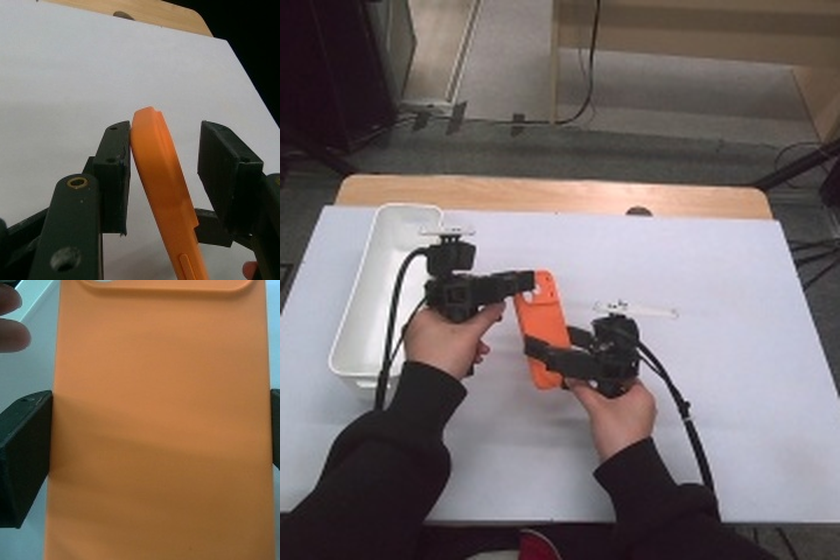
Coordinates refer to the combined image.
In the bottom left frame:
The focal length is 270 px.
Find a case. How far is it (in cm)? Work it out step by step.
Position in the image: (160, 424)
Edges: (54, 411), (269, 411)
Apparent span = 269 - 54 = 215 px
True span ≈ 7.1 cm
Depth = focal length * true span / apparent span = 270 * 7.1 / 215 = 8.9 cm
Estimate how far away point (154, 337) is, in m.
0.091
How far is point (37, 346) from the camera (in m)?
0.221
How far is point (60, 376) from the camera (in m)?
0.091
